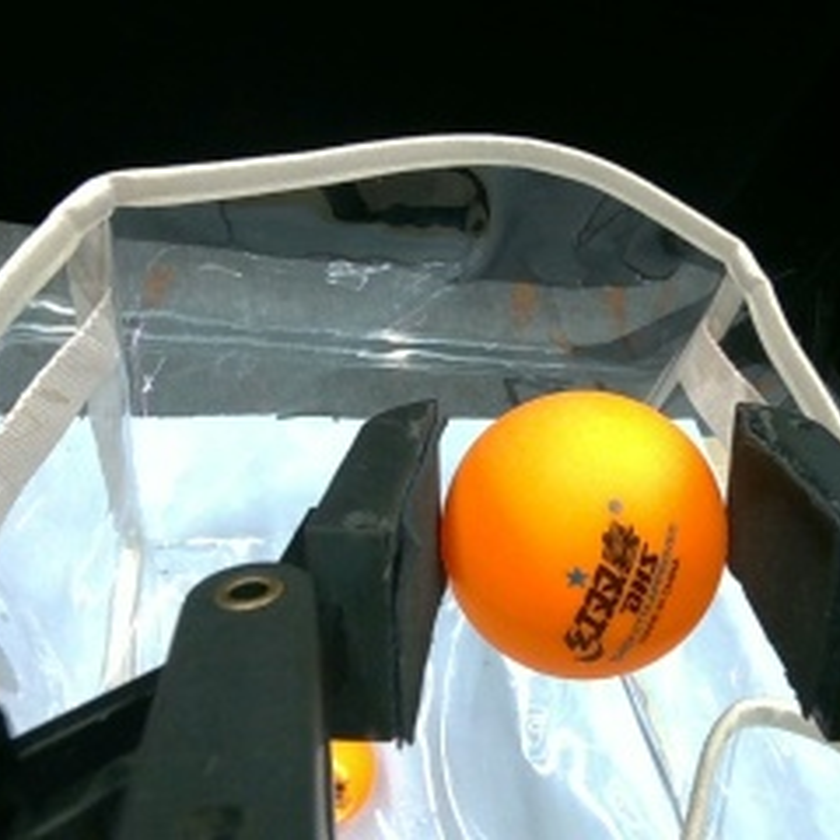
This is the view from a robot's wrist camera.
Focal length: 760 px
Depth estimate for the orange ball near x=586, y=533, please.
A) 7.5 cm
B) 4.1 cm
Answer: A
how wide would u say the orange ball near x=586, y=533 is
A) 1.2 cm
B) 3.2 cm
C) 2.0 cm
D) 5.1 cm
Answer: B
